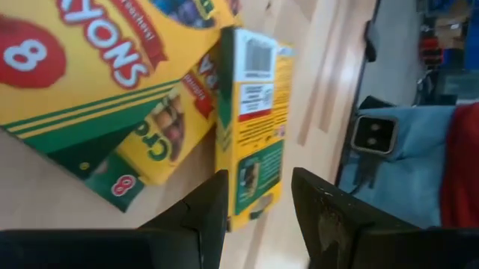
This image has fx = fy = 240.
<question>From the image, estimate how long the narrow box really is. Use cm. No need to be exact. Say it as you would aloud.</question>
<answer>eleven centimetres</answer>
